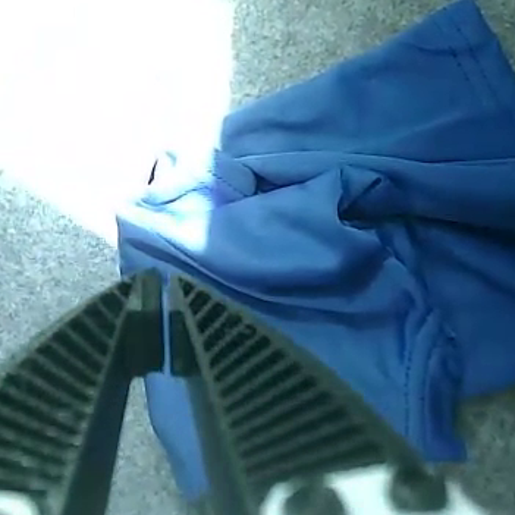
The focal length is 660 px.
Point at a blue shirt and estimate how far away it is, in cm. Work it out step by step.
Location: (420, 225)
Edge pixels: (296, 84), (464, 398)
Size in pixels = sqrt((464 - 296)**2 + (398 - 84)**2) = 356 px
True size ~ 15.2 cm
Distance from the camera = focal length * true size / size in pixels = 660 * 15.2 / 356 = 28.2 cm
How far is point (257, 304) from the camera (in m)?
0.28
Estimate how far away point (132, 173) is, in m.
0.32
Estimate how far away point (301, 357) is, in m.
0.10
